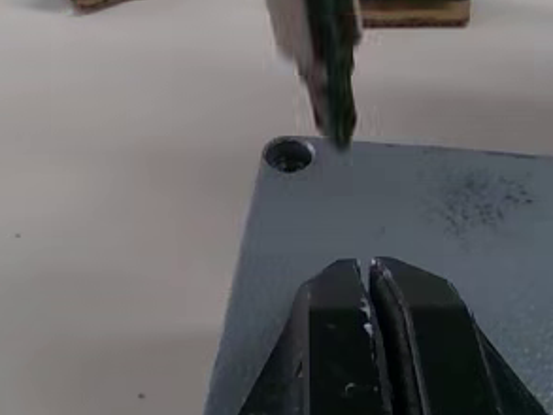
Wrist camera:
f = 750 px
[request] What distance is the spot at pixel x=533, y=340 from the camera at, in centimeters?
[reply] The depth is 10.0 centimeters.
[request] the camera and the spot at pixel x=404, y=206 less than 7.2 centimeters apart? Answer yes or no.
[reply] No
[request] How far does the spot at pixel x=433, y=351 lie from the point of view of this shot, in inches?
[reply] I'd say 3.0 inches.
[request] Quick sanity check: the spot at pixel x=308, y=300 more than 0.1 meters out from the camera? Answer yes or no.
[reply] No
